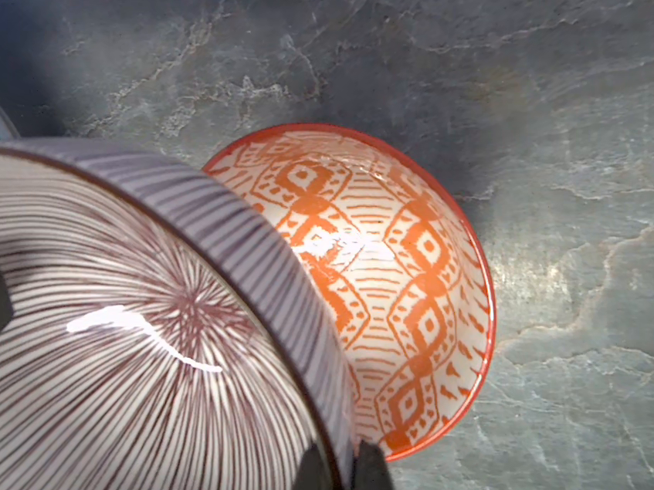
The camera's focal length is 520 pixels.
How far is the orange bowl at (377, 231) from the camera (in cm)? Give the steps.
Real span ≈ 10.5 cm
Edges: (294, 124), (464, 415)
Apparent span = √((464 − 294)² + (415 − 124)²) = 337 px
Depth = focal length × real span ÷ apparent span = 520 × 10.5 ÷ 337 = 16.2 cm
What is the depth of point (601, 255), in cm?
20.3
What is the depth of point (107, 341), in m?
0.145
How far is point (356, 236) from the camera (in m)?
0.162
